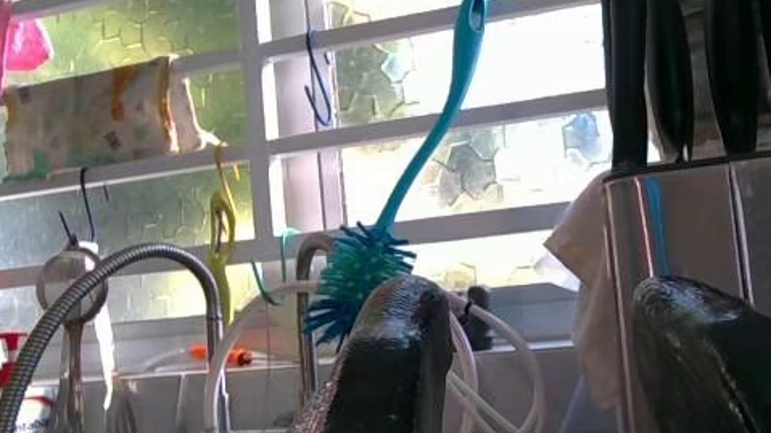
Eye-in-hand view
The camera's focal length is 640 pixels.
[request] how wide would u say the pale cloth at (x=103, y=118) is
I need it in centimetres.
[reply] about 10.9 centimetres
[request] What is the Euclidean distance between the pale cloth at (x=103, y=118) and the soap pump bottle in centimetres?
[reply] about 34.2 centimetres
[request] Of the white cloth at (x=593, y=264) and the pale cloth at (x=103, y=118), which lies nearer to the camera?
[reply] the white cloth
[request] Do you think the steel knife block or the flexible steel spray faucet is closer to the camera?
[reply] the steel knife block
